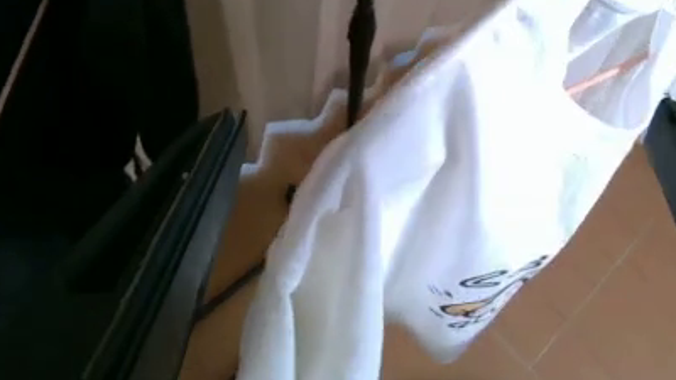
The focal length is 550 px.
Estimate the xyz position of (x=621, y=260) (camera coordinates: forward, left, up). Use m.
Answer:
(1.338, -0.727, -0.185)

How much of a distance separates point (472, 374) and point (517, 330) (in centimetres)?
15.2

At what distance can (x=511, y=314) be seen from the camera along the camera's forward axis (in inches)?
50.50

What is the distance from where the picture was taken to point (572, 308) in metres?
1.292

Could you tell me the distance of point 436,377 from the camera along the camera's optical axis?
1227 millimetres

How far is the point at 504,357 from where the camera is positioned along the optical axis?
1.245m

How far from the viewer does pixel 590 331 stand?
126.5 centimetres

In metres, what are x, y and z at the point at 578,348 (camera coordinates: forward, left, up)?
(1.251, -0.567, -0.375)

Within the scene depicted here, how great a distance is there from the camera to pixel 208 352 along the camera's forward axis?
1.235m

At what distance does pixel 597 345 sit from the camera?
1251 mm

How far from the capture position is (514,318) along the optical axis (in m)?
1.282

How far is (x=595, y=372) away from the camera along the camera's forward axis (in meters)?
1.226

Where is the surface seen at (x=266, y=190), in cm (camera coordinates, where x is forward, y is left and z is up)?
(140.3, 17.4, 0.3)
